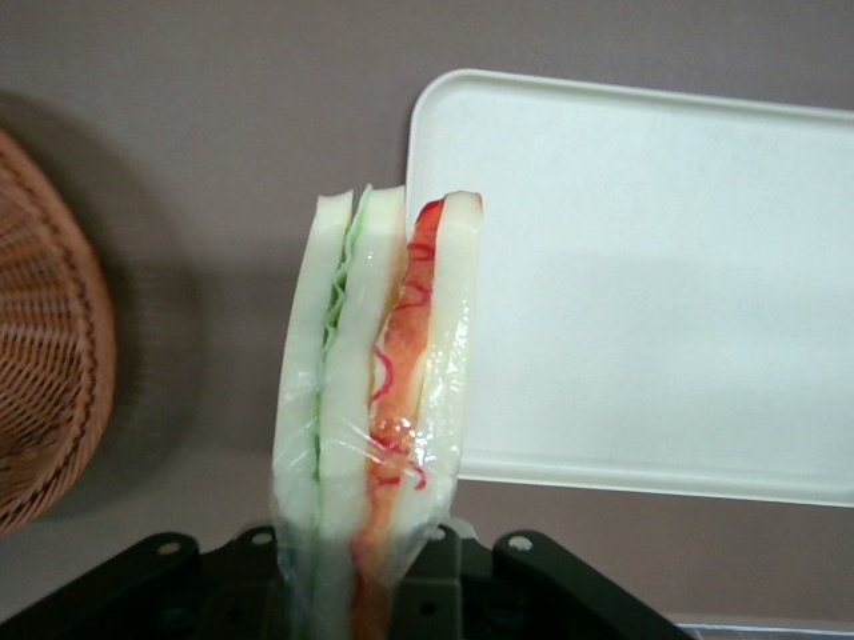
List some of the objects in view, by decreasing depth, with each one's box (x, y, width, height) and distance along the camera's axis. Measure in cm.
1. white tray: [407, 71, 447, 436]; 35.2 cm
2. brown wicker basket: [0, 131, 116, 402]; 33.9 cm

